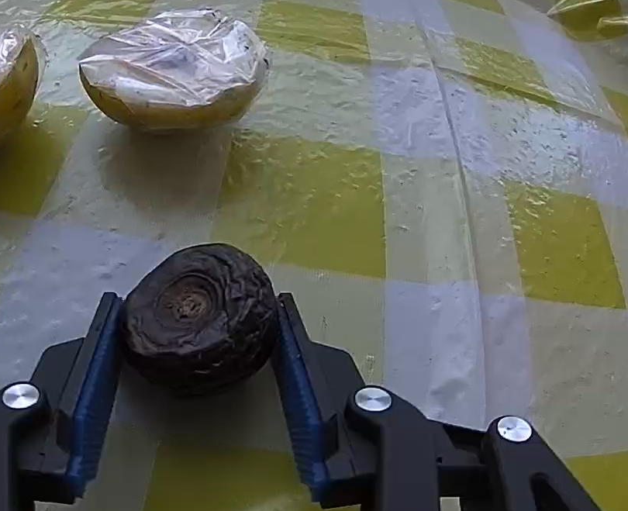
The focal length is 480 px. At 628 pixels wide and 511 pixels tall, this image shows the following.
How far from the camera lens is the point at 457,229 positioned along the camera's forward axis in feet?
0.544

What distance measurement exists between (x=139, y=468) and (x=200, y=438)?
0.056 feet

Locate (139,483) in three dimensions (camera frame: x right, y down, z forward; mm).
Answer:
(-39, 57, 102)

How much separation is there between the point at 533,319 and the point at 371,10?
188mm

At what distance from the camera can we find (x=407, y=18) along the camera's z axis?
0.248 metres

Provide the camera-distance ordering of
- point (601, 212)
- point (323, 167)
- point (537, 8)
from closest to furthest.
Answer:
point (323, 167), point (601, 212), point (537, 8)

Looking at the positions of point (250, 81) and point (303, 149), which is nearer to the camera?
point (250, 81)

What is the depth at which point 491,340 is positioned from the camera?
5.70 inches

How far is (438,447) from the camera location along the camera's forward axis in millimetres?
79

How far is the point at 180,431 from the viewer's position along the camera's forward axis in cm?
11.1

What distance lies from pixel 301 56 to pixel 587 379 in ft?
0.587

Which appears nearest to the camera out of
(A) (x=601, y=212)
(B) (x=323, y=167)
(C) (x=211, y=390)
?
(C) (x=211, y=390)

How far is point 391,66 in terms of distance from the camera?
0.214 meters

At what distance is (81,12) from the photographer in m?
0.200

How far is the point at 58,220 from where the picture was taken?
0.135 metres

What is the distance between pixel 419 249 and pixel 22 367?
12.7cm

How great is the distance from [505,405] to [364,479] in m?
0.080

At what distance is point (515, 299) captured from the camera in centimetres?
15.5

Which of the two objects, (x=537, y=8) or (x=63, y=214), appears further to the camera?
(x=537, y=8)

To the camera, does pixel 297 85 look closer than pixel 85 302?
No

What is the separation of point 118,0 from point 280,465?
23.2 centimetres

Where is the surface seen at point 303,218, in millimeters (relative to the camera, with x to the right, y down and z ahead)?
(-3, -12, 155)

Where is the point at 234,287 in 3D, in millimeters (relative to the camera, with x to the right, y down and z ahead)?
(-18, 7, 106)
